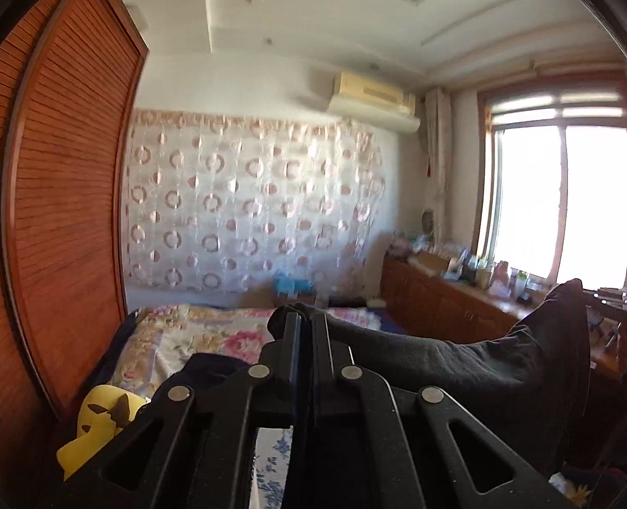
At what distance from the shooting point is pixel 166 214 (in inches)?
65.22

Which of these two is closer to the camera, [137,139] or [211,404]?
[211,404]

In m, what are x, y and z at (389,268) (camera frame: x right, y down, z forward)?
(0.657, 0.122, 2.201)

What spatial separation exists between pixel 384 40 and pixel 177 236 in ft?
7.043

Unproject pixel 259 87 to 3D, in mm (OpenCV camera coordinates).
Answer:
(-407, -1290, 1689)

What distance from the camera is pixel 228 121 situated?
166.9cm

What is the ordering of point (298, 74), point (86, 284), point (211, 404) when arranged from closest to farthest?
point (211, 404) < point (86, 284) < point (298, 74)

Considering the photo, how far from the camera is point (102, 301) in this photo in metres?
0.740

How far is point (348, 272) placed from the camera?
2167mm

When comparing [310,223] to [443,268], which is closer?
[443,268]

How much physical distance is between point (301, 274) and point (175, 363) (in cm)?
135.2

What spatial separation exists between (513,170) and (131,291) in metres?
3.050

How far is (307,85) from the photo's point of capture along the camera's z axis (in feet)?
5.870

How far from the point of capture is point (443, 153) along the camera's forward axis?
188.1cm

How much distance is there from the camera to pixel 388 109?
70.83 inches

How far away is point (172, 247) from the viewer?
5.617 ft

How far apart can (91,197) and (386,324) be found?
1516 millimetres

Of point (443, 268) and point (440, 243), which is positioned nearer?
point (443, 268)

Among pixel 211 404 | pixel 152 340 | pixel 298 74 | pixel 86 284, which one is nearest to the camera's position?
pixel 211 404

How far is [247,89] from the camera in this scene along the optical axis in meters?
1.663

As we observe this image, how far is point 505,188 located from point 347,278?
149.8 centimetres

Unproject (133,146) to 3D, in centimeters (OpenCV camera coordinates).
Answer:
(-132.5, -80.8, 146.4)

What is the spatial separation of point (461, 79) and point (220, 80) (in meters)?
1.940
